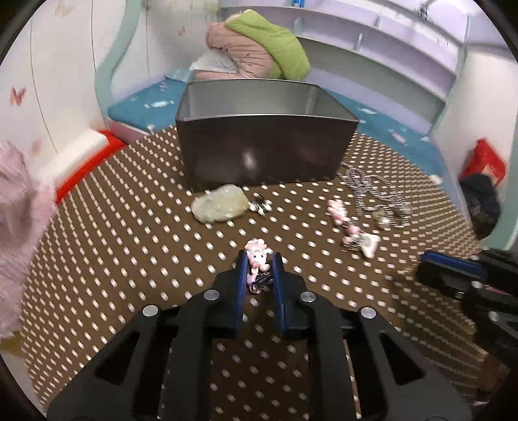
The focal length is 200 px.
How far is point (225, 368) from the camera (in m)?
0.087
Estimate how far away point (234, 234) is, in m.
0.144
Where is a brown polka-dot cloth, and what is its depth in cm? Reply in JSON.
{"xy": [129, 253], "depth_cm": 12.4}
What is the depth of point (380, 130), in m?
0.943
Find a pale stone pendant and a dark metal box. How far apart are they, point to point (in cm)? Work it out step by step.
Pale stone pendant: at (220, 203), depth ≈ 14.8 cm
Dark metal box: at (265, 142), depth ≈ 14.1 cm
Difference in the image plane ≈ 5.6 cm
Depth difference = 14.8 - 14.1 = 0.7 cm
Total distance = sqrt(difference in the image plane^2 + depth difference^2) = sqrt(5.6^2 + 0.7^2) = 5.6 cm
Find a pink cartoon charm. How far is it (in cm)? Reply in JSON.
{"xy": [258, 257], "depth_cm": 12.7}
